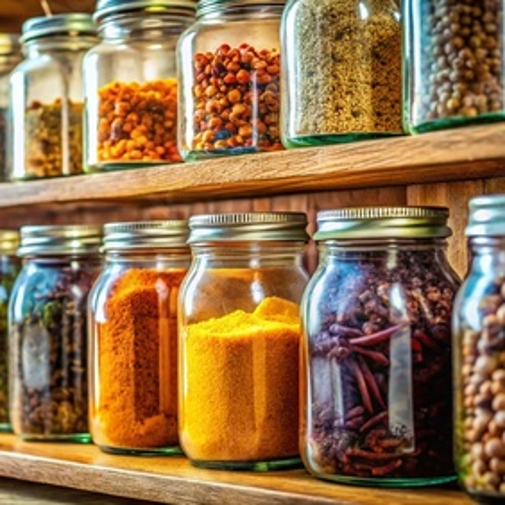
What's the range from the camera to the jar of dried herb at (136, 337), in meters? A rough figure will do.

Close to 1.11 m.

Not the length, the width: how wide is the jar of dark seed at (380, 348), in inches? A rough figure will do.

Best guess: 3 in.

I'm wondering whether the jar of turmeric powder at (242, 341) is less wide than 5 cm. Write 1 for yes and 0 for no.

0

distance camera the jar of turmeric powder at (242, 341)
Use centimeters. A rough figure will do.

Its depth is about 104 cm.

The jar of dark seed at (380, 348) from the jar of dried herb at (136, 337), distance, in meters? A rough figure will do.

Looks like 0.17 m.

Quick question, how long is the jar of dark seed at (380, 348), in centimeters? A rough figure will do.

Approximately 14 cm.

